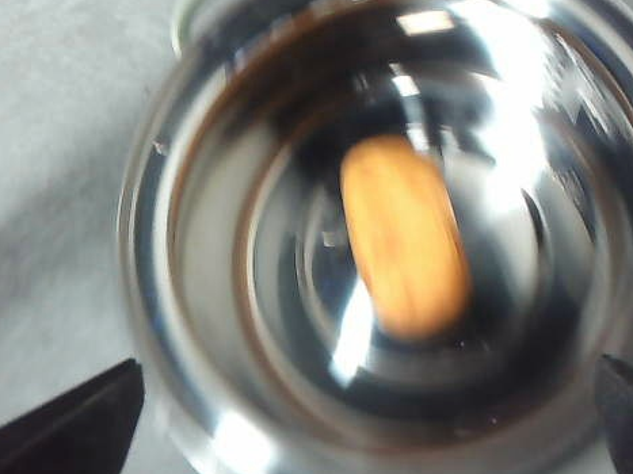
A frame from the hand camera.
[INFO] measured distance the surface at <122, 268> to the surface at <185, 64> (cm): 9.6
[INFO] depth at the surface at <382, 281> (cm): 27.1
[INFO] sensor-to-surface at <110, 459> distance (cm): 10.4
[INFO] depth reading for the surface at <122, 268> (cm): 26.5
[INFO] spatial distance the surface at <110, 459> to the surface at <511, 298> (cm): 25.5
